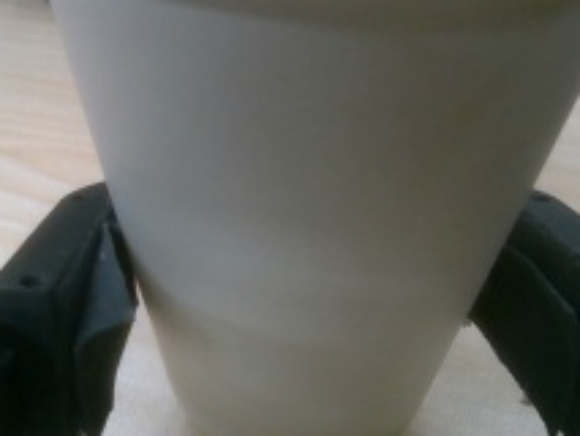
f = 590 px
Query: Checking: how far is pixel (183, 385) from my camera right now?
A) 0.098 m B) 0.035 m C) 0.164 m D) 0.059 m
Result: A
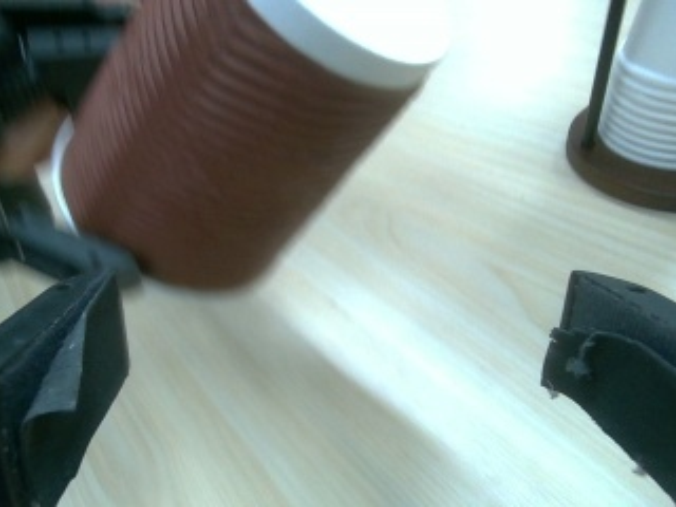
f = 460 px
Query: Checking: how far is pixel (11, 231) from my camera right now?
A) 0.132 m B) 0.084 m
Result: A
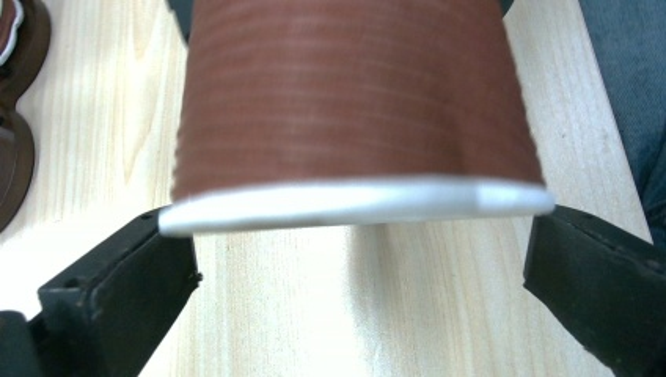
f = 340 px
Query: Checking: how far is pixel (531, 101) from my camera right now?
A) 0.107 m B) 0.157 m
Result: B
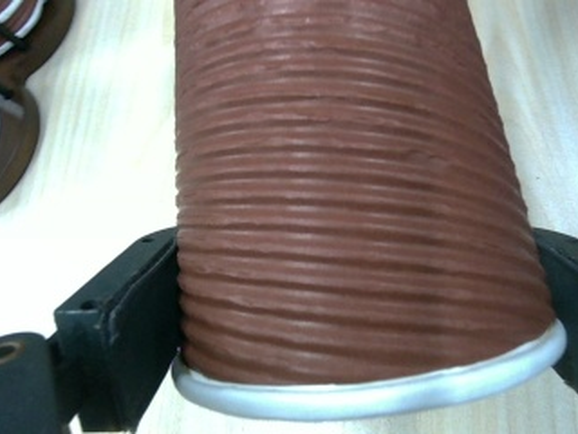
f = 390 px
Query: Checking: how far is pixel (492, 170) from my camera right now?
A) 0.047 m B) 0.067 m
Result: B
